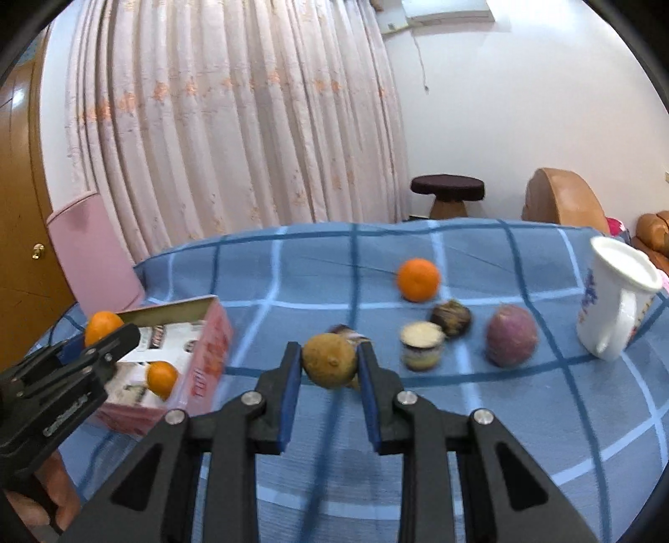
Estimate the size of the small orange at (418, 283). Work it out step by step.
True size ~ 4.7 cm
Opposite edges: (418, 258), (418, 302)
Apparent size = 302 - 258 = 44 px
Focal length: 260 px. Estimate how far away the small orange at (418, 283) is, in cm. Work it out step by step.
Depth = focal length * true size / apparent size = 260 * 4.7 / 44 = 27.8 cm
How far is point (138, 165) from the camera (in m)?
0.73
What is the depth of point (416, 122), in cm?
196.7
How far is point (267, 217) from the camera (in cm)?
132.9
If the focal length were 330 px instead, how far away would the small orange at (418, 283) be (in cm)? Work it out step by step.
Depth = focal length * true size / apparent size = 330 * 4.7 / 44 = 35.2 cm
